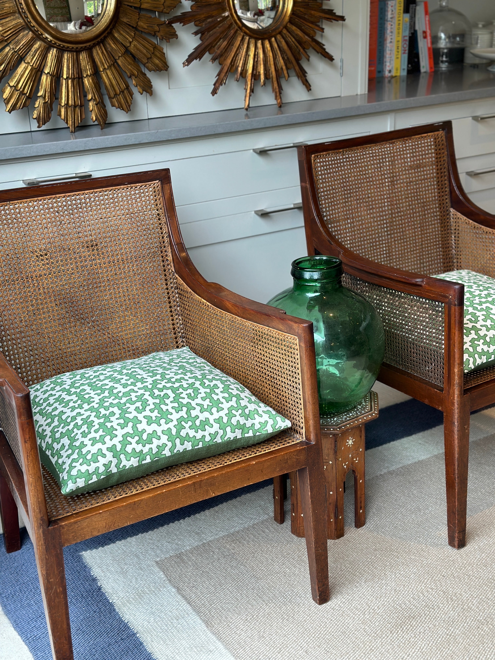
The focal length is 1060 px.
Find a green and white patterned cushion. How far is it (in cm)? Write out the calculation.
Location: (143, 418)
Edge pixels: (36, 432), (288, 420)
Apparent span = sqrt((288 - 36)^2 + (432 - 420)^2) = 252 px
True span: about 52.1 cm
Depth = focal length * true span / apparent span = 1060 * 52.1 / 252 = 219.2 cm
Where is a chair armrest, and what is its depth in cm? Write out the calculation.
Location: (251, 344)
Edge pixels: (172, 247), (319, 414)
Apparent span = sqrt((319 - 172)^2 + (414 - 247)^2) = 222 px
True span: about 49.1 cm
Depth = focal length * true span / apparent span = 1060 * 49.1 / 222 = 234.4 cm
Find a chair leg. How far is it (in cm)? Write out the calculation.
Location: (457, 467)
Edge pixels: (455, 546), (461, 396)
Apparent span = sqrt((461 - 455)^2 + (546 - 396)^2) = 150 px
True span: about 35.1 cm
Depth = focal length * true span / apparent span = 1060 * 35.1 / 150 = 248.0 cm
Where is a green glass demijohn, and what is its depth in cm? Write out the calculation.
Location: (335, 332)
Edge pixels: (310, 257), (359, 400)
Apparent span = sqrt((359 - 310)^2 + (400 - 257)^2) = 151 px
True span: about 35.0 cm
Depth = focal length * true span / apparent span = 1060 * 35.0 / 151 = 245.7 cm
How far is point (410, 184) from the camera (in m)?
3.019
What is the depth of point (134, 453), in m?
2.116
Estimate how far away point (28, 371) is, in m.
2.494
